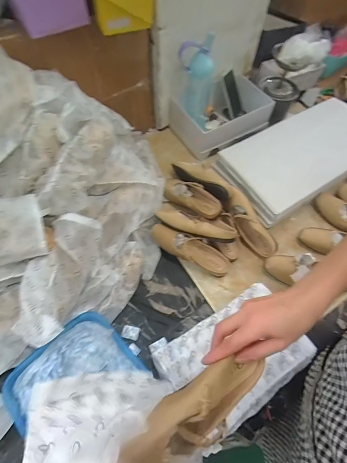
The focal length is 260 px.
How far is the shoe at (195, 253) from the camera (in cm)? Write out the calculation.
Opposite edges: (151, 230), (229, 268)
Actual size across the view ≈ 24.1 cm
Size in pixels = √((229 - 151)² + (268 - 230)²) = 87 px
Depth = focal length · actual size / size in pixels = 260 · 24.1 / 87 = 72.0 cm
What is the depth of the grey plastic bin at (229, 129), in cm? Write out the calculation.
Opposite edges: (175, 135), (262, 91)
Actual size across the view ≈ 33.9 cm
Size in pixels = √((262 - 175)² + (135 - 91)²) = 97 px
Depth = focal length · actual size / size in pixels = 260 · 33.9 / 97 = 90.9 cm
